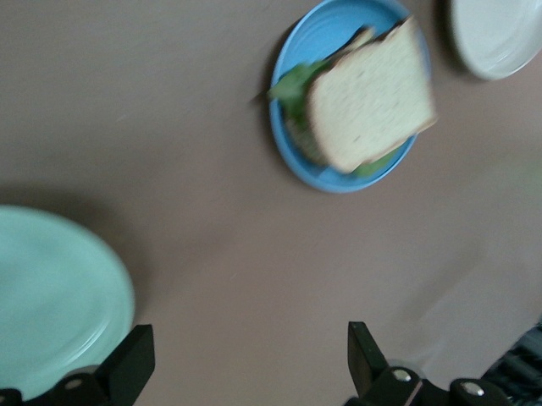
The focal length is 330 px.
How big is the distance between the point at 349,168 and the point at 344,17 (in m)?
0.157

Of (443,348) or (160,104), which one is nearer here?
(160,104)

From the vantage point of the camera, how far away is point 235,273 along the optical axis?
0.379 metres

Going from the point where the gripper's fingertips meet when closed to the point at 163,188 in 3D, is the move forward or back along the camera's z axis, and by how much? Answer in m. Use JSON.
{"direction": "forward", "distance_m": 0.151}

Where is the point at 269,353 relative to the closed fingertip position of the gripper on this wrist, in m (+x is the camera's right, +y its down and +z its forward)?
(0.005, 0.135, 0.274)

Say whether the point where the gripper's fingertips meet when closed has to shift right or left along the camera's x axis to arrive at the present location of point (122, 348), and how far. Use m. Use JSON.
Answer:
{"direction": "left", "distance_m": 0.048}

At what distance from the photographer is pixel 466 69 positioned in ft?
1.413

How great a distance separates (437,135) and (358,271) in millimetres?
215

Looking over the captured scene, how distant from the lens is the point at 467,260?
567 millimetres

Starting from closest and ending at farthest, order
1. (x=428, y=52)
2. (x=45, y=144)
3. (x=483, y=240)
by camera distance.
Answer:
1. (x=45, y=144)
2. (x=428, y=52)
3. (x=483, y=240)

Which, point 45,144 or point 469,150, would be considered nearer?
point 45,144

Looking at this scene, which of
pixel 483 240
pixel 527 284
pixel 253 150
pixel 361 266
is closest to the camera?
pixel 253 150

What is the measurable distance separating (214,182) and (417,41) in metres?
0.241

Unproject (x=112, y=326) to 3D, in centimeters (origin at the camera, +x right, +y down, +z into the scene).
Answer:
(-15.9, 11.8, 32.1)

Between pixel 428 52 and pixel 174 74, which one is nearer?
pixel 174 74

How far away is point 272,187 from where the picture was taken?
0.366 metres

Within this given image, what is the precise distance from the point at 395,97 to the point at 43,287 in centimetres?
37.1

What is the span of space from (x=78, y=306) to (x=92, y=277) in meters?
0.034

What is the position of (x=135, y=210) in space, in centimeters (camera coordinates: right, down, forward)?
(-13.1, 0.3, 31.1)

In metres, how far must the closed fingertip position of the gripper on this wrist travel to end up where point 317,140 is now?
0.196

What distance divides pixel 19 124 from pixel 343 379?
53.5 cm

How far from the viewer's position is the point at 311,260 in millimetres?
420

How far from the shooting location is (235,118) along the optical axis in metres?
0.325

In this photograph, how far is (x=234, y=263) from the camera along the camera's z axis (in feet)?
1.226

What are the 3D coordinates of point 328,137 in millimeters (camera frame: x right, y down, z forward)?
(51, -65, 306)

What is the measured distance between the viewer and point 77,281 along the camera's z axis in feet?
0.981

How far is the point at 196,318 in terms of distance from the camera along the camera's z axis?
0.375 m
